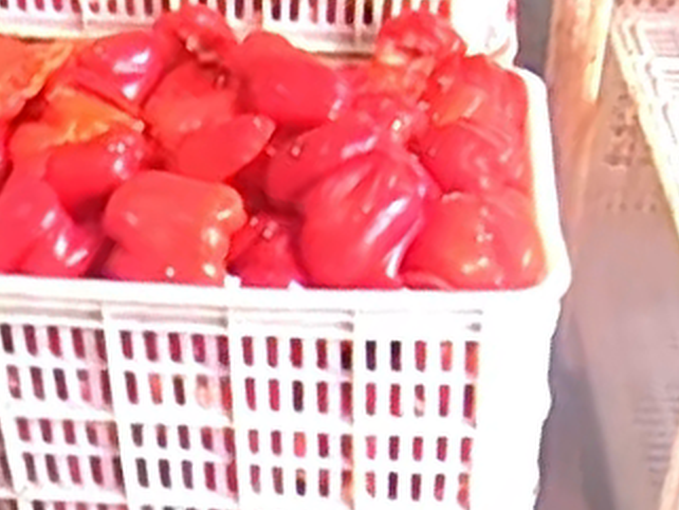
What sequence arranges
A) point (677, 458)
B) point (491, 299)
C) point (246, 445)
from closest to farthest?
point (491, 299) → point (246, 445) → point (677, 458)

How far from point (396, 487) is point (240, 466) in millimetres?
110

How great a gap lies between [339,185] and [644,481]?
55.9 centimetres

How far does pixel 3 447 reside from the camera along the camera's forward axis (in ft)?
2.844

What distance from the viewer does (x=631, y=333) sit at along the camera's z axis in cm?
130.8

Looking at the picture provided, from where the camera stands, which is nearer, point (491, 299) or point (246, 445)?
point (491, 299)

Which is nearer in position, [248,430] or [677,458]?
[248,430]

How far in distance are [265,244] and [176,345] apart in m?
0.088

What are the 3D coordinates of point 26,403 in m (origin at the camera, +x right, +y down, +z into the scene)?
(-0.214, 0.101, 0.839)

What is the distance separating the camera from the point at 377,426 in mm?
827

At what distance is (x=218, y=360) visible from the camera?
0.804 metres

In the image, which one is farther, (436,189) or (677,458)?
(677,458)

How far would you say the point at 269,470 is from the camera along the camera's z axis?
85.9 cm

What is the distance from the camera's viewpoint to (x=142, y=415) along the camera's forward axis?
83.9cm

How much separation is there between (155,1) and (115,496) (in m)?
0.422

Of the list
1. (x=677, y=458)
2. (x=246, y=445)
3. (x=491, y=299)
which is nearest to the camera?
(x=491, y=299)

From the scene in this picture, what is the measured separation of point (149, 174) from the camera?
2.701 ft

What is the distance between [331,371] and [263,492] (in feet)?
0.406

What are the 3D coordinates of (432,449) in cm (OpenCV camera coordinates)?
(6.4, 13.2, 84.0)

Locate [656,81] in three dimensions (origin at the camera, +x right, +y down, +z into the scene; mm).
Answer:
(301, -165, 1139)

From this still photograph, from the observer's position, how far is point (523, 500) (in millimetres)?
893

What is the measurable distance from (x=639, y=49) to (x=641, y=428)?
380mm

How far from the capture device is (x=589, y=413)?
46.56 inches
